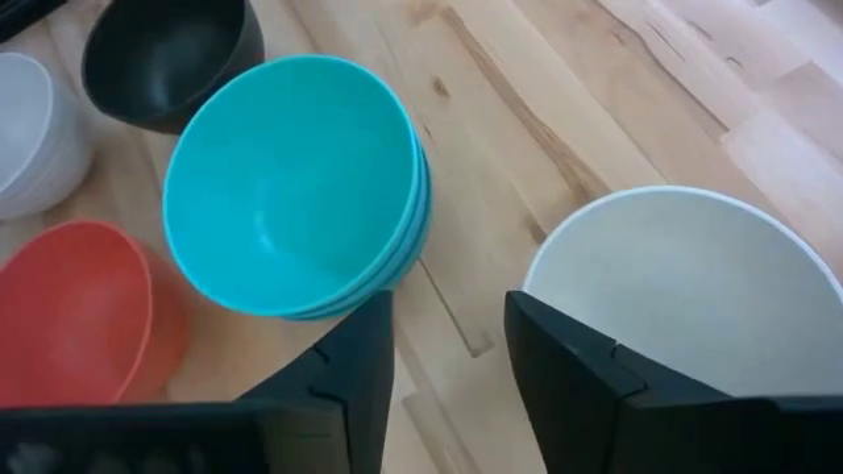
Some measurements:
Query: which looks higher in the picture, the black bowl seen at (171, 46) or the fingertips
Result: The black bowl seen at (171, 46)
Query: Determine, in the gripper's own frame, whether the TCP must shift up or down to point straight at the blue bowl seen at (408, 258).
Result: Down
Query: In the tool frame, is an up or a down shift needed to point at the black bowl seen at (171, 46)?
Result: Up
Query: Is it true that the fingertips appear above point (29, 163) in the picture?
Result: No
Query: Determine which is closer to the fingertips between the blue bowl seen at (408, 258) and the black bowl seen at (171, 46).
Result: The blue bowl
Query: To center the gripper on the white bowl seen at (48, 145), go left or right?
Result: Left
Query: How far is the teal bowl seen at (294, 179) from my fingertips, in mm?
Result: Roughly 226 mm
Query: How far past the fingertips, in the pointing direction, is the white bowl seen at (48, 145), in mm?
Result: Roughly 250 mm
